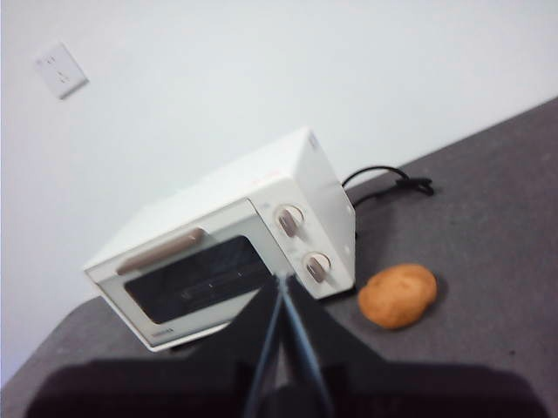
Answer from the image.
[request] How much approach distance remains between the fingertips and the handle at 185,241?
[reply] 0.334 m
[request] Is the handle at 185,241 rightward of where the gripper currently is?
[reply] No
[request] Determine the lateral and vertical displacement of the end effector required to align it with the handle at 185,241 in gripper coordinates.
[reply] 0.127 m left, then 0.148 m down
